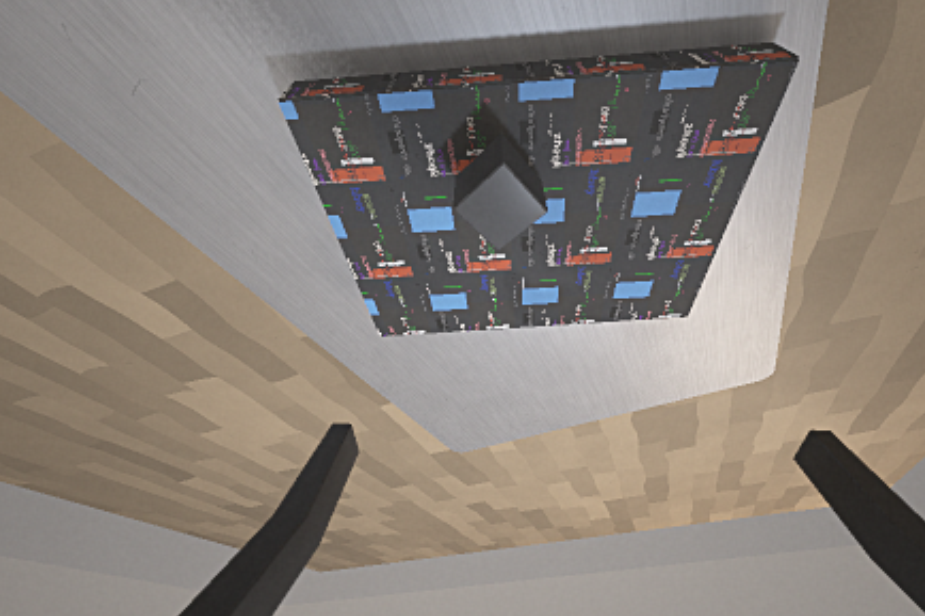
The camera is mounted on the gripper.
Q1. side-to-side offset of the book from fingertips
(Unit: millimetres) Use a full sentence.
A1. The left/right gap between the gripper fingers and the book measures 24 mm right.

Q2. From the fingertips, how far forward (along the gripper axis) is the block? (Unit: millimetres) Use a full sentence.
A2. The fingertips would draw level with the block after a forward move of 107 mm.

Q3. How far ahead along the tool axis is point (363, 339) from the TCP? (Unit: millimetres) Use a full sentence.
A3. In the gripper's forward direction, the gap from the tips to point (363, 339) measures 194 mm.

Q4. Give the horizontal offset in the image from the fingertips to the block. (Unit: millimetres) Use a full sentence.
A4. The left/right displacement of the block relative to the tool tip is 21 mm left.

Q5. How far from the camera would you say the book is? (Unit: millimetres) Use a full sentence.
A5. The book lies at roughly 185 mm from the camera.

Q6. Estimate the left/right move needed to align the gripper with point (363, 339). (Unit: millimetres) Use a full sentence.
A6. The side-to-side move that centers the gripper on point (363, 339) is 130 mm left.

